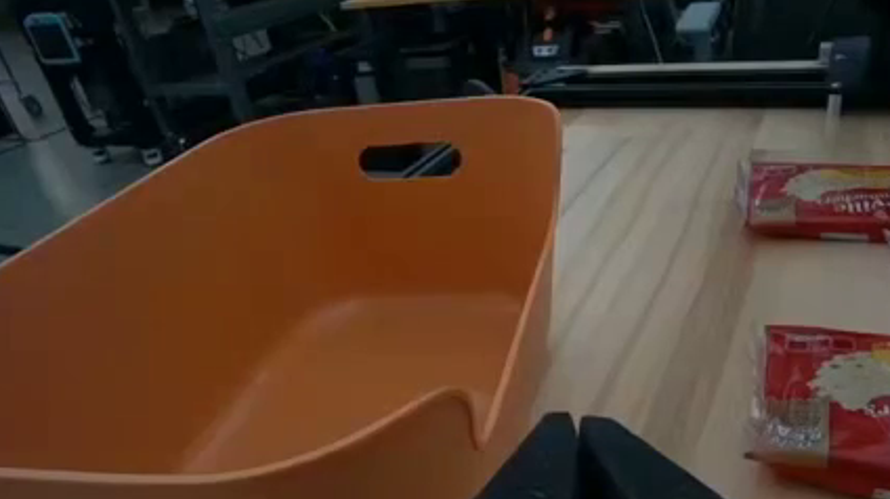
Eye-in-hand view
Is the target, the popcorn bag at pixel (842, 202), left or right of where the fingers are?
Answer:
right
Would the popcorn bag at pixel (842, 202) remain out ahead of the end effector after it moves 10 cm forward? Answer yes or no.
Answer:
yes
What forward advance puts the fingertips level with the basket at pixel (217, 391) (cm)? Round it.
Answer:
21
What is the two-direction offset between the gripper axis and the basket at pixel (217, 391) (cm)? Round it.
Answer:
16 left, 9 down
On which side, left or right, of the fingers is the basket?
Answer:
left
